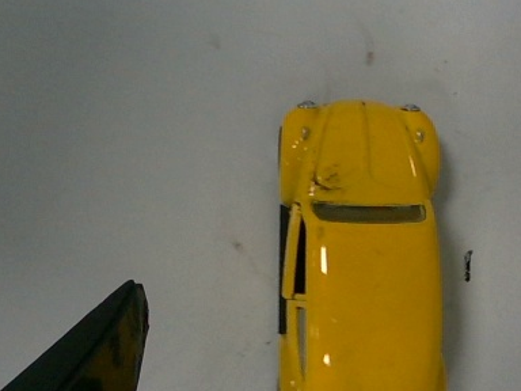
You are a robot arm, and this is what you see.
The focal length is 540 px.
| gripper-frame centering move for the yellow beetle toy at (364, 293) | Right by 0.008 metres and down by 0.024 metres. |
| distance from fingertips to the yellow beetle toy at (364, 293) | 0.035 metres. |
